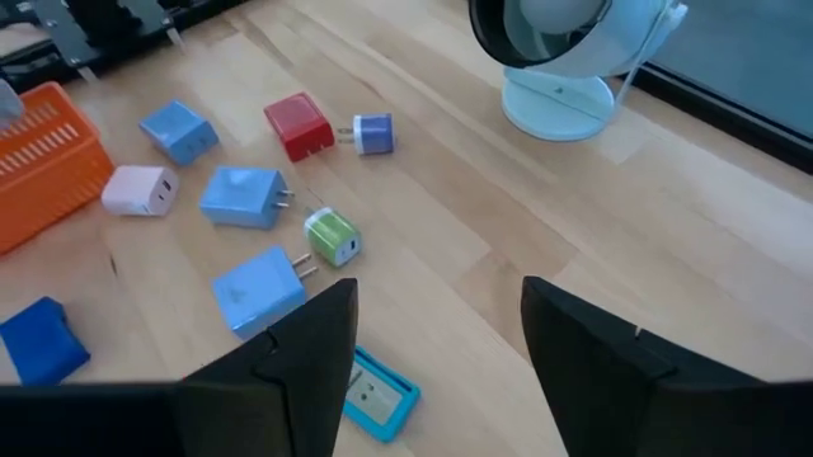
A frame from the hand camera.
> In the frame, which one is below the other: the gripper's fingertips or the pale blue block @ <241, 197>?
In the frame, the gripper's fingertips are below the pale blue block @ <241, 197>.
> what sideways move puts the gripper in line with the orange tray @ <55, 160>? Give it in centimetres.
The lateral offset of the orange tray @ <55, 160> from the gripper fingertips is 29.2 cm left.
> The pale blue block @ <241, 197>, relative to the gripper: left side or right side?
The pale blue block @ <241, 197> lies to the gripper's left.
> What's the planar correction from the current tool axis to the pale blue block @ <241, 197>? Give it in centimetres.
The alignment correction needed for the pale blue block @ <241, 197> in gripper coordinates is 14.3 cm left and 4.0 cm down.
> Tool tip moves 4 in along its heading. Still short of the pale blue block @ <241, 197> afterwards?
yes
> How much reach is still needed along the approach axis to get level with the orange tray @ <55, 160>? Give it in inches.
The approach depth from the fingertips to the orange tray @ <55, 160> is about 9.0 in.
